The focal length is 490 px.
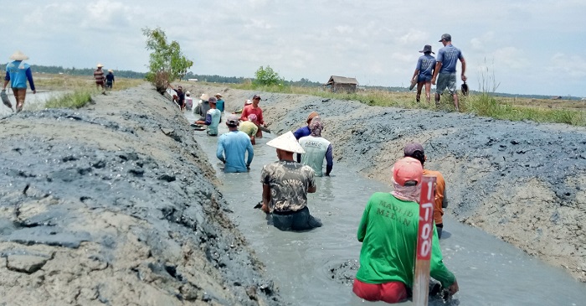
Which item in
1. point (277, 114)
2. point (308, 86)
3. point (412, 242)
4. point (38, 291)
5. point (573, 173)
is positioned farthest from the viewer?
point (308, 86)

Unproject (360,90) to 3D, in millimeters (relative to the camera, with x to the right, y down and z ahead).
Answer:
(6250, -5823, 45781)

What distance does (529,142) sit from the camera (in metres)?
9.01

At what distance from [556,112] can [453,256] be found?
6.84 metres

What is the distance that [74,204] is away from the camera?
151 inches

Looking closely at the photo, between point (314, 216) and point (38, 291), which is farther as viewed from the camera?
point (314, 216)

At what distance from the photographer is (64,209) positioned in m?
3.71

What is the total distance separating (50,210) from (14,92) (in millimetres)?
9944

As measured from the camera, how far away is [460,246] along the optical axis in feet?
22.1

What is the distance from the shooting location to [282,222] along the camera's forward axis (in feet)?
21.9

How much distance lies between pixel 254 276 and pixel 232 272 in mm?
367

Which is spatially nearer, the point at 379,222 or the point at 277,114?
the point at 379,222

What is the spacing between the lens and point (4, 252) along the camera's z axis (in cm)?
290

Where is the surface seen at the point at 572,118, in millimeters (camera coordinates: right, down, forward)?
(6080, -747, 10750)

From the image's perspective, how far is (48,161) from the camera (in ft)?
16.2

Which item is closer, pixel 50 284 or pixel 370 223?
pixel 50 284

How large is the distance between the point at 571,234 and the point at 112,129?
669 cm

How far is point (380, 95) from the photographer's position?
792 inches

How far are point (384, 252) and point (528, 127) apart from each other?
6994mm

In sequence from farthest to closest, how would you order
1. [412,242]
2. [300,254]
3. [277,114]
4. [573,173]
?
[277,114]
[573,173]
[300,254]
[412,242]

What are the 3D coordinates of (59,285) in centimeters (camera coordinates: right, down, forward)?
(-130, 74, 275)

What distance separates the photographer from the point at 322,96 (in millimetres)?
23062

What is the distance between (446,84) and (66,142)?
9.98 m
